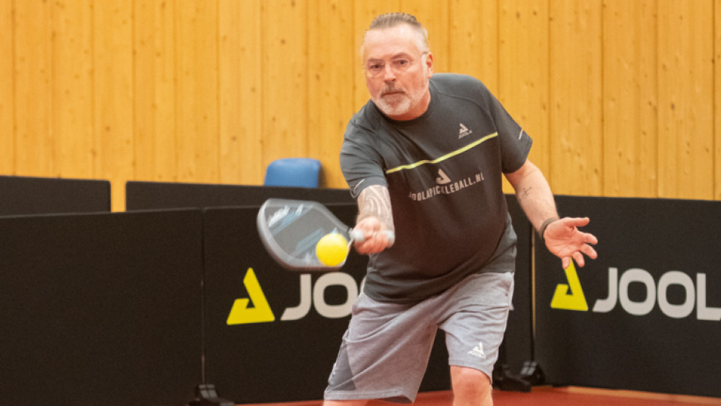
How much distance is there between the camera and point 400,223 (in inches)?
256

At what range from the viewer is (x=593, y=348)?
11.2 meters

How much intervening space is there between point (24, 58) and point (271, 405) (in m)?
8.31

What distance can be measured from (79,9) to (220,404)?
8.77m

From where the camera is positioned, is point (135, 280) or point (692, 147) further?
point (692, 147)

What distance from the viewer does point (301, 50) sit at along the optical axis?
1758cm

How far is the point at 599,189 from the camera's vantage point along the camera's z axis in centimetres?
1590

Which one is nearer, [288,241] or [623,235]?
[288,241]

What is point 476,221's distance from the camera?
6.52 m

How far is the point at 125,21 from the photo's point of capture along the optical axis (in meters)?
18.0

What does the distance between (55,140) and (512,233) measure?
11.9 m

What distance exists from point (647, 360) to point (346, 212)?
7.31ft

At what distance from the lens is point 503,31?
16.5 m

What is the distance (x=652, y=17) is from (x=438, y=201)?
9644 millimetres

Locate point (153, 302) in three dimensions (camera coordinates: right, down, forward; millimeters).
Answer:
(-1262, 608, 10031)

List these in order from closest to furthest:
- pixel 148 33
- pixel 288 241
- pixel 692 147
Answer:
pixel 288 241 → pixel 692 147 → pixel 148 33

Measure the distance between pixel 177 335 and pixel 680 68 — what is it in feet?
22.6

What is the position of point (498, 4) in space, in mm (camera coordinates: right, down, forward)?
(1394, -2002, 16578)

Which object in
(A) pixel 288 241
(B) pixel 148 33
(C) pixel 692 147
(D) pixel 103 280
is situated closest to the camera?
(A) pixel 288 241

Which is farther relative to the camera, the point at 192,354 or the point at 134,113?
the point at 134,113

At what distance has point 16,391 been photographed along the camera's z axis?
30.3 ft

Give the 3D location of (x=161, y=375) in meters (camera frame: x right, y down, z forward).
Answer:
(-1.23, 1.06, 10.13)

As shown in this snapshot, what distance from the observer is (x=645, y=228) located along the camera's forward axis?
35.8 feet
